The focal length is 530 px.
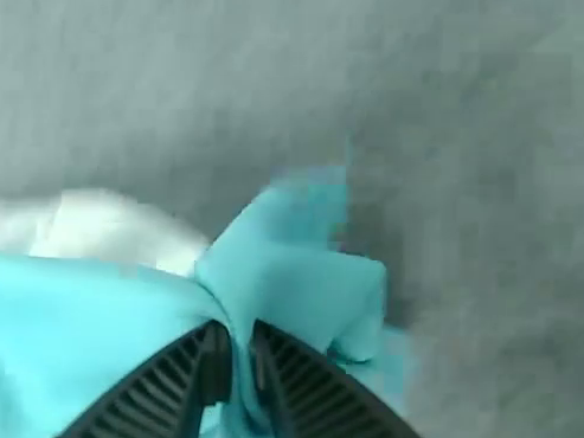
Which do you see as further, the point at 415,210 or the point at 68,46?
the point at 68,46

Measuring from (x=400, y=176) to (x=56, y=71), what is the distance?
0.191 m

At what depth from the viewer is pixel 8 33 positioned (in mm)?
293

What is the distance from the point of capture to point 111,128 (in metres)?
0.283

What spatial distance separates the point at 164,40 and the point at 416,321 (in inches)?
7.52

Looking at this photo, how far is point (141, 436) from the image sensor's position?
8.8 cm

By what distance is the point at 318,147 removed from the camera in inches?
10.57

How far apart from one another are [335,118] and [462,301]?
10.7cm

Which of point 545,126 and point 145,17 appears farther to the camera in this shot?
point 145,17

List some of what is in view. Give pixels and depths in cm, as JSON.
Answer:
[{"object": "white shirt", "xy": [92, 219], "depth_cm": 27.5}]

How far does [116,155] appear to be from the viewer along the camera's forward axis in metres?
0.282

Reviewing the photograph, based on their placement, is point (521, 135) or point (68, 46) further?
point (68, 46)

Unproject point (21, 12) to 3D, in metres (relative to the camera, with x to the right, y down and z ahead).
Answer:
(-0.147, -0.113, 0.292)

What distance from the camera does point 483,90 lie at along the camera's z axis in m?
0.259

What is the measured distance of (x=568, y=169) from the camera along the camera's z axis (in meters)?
0.253

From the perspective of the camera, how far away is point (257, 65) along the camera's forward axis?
273mm

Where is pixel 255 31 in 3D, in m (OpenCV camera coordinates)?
(-0.019, -0.094, 0.274)
